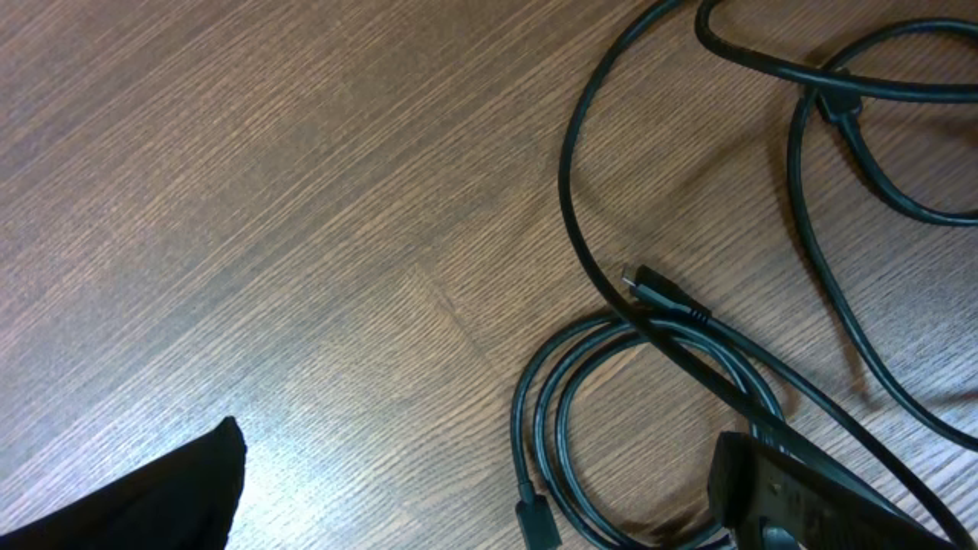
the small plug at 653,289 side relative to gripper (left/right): right
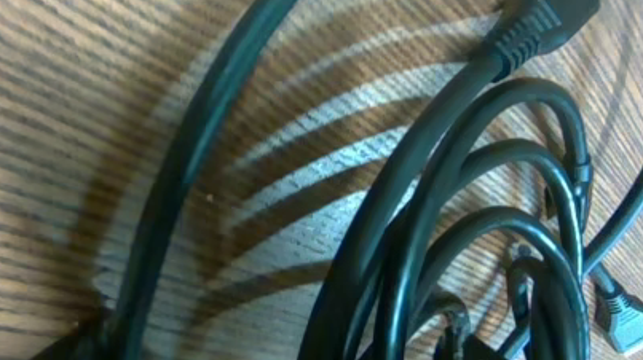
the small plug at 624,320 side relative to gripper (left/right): right
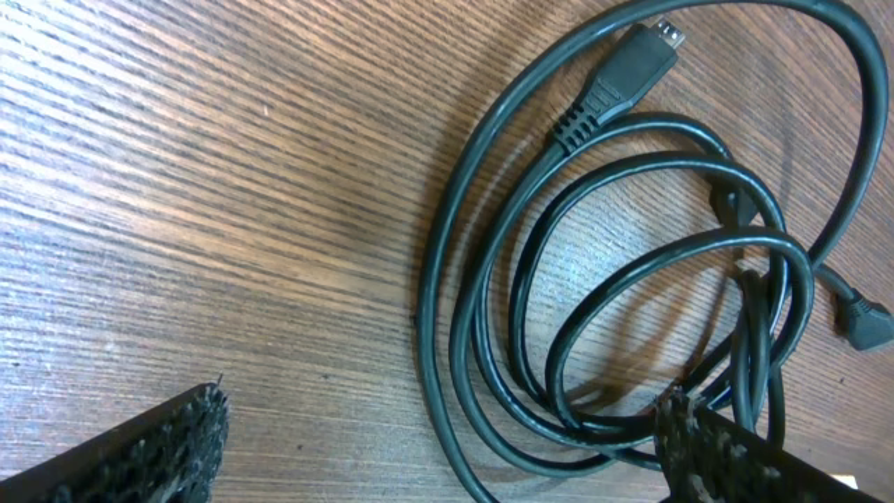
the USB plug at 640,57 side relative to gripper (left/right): right
